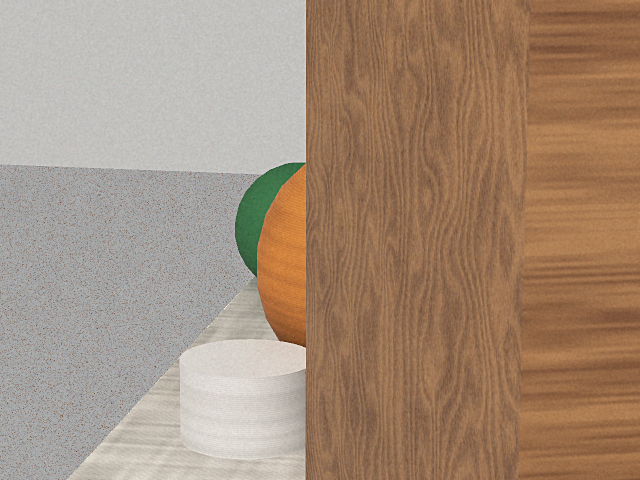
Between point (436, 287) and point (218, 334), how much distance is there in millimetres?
314

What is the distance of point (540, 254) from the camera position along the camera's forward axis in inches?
8.95

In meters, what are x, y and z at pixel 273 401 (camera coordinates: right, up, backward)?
(-0.011, -0.039, -0.471)

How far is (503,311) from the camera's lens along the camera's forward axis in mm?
237

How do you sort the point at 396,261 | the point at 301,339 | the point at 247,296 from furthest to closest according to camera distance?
the point at 247,296 → the point at 301,339 → the point at 396,261

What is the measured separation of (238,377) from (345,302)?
0.127 meters

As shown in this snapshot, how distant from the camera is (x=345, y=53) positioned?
33.8cm

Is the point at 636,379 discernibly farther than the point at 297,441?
No

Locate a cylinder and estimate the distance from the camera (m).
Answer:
[243,399], 0.470 m

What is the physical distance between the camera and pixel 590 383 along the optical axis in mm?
232

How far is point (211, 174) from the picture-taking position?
5122 millimetres

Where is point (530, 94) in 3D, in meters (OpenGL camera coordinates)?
(0.024, 0.017, -0.223)

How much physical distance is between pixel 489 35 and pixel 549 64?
19 mm

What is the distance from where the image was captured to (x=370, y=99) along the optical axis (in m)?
0.317

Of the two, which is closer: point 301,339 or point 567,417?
point 567,417

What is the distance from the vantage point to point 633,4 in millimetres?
222

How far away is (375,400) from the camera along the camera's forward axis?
322mm

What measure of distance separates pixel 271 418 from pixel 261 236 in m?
0.063
